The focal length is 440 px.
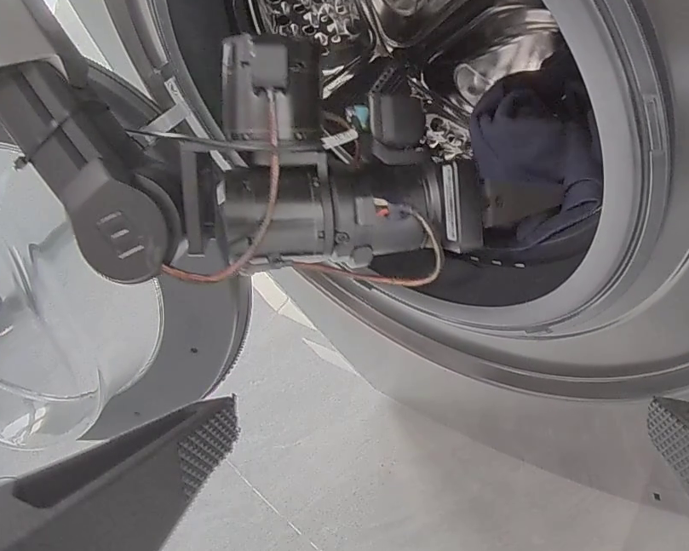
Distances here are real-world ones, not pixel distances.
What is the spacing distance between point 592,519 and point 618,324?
0.347m

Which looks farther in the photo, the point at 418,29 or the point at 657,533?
the point at 418,29

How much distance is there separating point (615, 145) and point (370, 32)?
1.541 ft

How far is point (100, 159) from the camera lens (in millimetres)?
210

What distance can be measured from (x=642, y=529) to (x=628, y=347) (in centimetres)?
32.2

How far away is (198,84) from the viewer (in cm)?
29.6

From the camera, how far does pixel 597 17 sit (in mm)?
90

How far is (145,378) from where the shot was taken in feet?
1.542

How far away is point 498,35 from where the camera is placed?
40.1 centimetres

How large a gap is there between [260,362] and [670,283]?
85.1 cm

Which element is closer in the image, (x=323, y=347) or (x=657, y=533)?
(x=657, y=533)

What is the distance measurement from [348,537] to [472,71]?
0.608 metres

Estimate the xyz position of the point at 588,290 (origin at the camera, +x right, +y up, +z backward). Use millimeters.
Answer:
(109, -10, -182)

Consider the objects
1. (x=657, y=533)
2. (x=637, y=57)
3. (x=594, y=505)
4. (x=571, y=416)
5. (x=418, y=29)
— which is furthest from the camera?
(x=418, y=29)

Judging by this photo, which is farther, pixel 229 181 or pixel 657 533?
pixel 657 533

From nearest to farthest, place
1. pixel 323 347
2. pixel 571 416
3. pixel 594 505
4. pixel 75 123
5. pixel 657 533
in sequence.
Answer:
pixel 75 123
pixel 571 416
pixel 657 533
pixel 594 505
pixel 323 347

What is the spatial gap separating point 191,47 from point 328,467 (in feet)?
1.913

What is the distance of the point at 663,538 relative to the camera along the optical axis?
0.347 meters

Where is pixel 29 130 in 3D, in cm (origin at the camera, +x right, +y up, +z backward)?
(-16.9, 6.6, -20.4)

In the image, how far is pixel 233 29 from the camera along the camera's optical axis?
0.968 feet

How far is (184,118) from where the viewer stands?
352mm

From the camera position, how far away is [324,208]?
9.15 inches

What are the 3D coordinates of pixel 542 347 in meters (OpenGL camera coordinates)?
(0.118, -0.047, -0.256)
